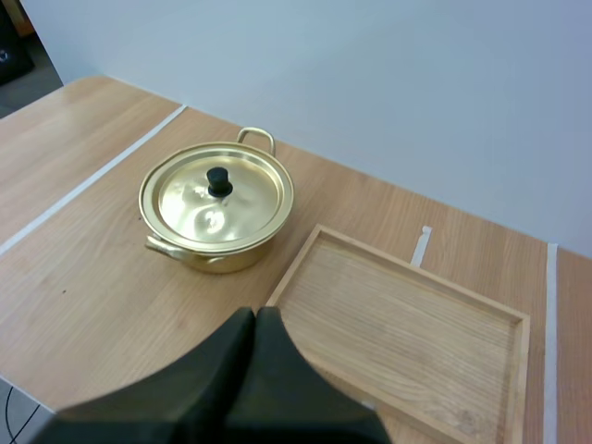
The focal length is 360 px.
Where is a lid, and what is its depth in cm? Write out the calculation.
Pixel: (195, 204)
Edges: (140, 198), (292, 198)
Size in the image = 292 - 140 = 152 px
True size ≈ 16.5 cm
Distance from the camera = focal length · true size / size in the image = 360 · 16.5 / 152 = 39.1 cm
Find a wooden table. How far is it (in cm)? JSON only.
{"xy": [84, 278], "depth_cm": 39.9}
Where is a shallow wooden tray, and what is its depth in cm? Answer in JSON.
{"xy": [407, 334], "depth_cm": 37.9}
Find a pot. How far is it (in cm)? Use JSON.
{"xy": [224, 262], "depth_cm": 38.4}
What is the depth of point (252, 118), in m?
0.577
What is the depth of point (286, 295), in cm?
39.8
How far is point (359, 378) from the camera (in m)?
0.346
